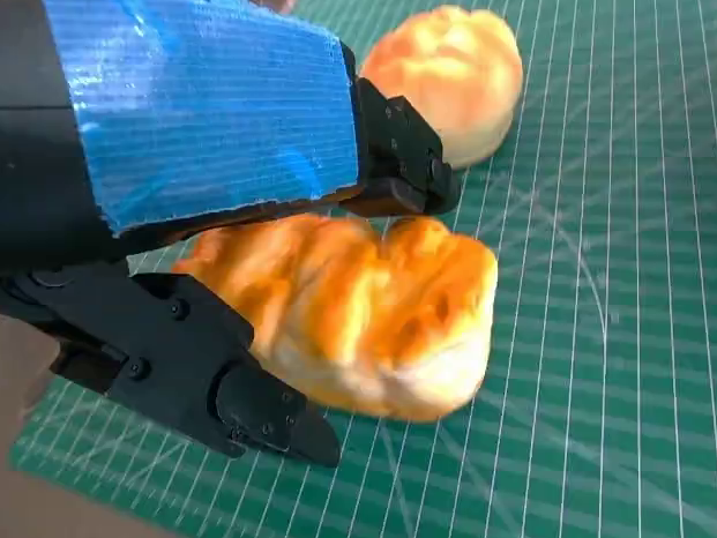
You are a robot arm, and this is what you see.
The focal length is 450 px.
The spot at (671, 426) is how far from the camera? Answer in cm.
About 13 cm

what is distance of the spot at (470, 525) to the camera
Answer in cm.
About 13 cm

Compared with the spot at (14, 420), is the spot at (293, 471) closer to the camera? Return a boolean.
True

